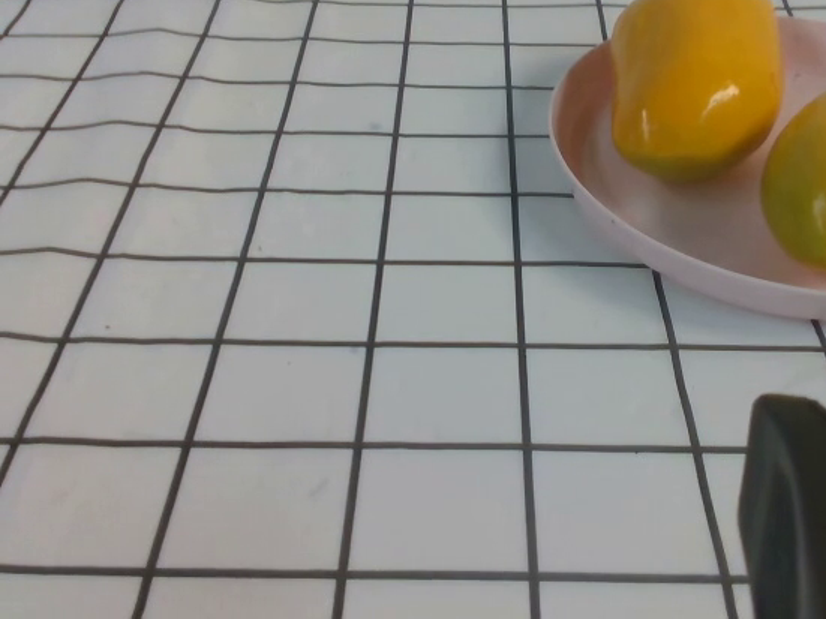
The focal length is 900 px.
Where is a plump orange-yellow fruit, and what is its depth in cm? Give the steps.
Location: (694, 45)
Edges: (614, 76), (781, 71)
Size in pixels = √((781 − 614)² + (76 − 71)²) = 167 px
Actual size ≈ 5.7 cm
Distance = focal length × actual size / size in pixels = 900 × 5.7 / 167 = 30.7 cm
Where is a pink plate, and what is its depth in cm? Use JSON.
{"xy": [705, 236], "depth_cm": 31.7}
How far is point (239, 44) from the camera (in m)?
0.425
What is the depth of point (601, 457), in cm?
25.0
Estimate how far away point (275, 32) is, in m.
0.433
